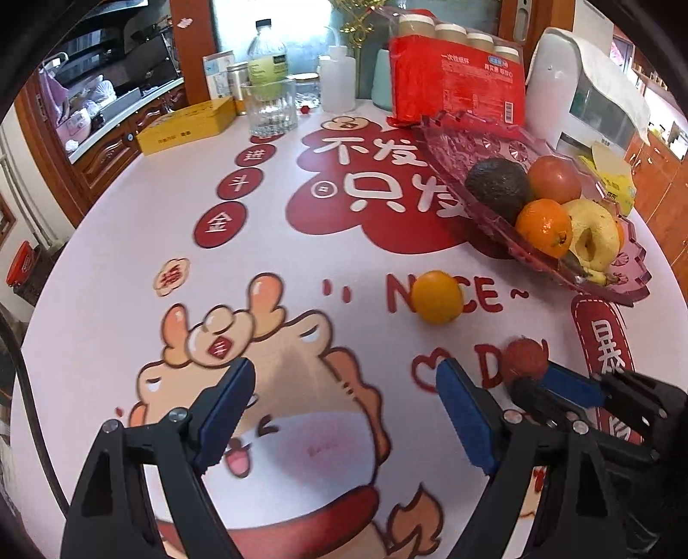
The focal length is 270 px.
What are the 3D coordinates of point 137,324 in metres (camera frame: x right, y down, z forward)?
(-0.165, 0.027, 0.165)

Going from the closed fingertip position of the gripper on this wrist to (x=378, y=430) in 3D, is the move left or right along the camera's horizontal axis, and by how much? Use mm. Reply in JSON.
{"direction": "right", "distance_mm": 20}

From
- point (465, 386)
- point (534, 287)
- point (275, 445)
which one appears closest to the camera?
point (465, 386)

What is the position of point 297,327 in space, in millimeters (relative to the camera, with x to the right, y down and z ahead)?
(-29, 23, 167)

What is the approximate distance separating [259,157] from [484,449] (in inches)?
13.82

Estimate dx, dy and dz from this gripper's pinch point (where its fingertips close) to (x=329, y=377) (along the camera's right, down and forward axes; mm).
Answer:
(-7, 16, 19)

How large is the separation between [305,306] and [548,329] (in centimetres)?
19.0

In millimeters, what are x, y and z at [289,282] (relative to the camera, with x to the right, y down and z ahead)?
(-38, -6, 187)

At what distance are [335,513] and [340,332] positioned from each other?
112 mm

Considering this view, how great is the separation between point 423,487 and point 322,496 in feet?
0.182

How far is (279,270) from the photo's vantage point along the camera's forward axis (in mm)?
193

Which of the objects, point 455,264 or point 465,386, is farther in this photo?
point 455,264

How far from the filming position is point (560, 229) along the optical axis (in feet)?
0.390

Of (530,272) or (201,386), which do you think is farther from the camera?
(530,272)

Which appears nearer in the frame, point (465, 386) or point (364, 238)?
point (465, 386)

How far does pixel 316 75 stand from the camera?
35.5 cm

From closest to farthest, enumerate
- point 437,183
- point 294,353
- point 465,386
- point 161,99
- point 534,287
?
point 465,386
point 294,353
point 534,287
point 437,183
point 161,99

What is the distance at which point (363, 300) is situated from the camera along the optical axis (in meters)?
0.178

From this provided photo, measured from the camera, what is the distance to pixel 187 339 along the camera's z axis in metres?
0.160

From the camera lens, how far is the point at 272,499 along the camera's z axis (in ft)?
0.356

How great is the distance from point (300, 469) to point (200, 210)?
9.82 inches

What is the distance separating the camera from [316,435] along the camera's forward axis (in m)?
0.131

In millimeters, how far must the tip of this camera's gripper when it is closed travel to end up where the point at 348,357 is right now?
27

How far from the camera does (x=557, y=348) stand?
0.504 feet

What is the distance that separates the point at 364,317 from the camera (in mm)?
172

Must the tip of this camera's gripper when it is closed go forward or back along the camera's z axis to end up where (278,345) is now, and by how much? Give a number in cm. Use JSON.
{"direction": "forward", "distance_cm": 3.0}

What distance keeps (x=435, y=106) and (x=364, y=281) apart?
31.7 cm
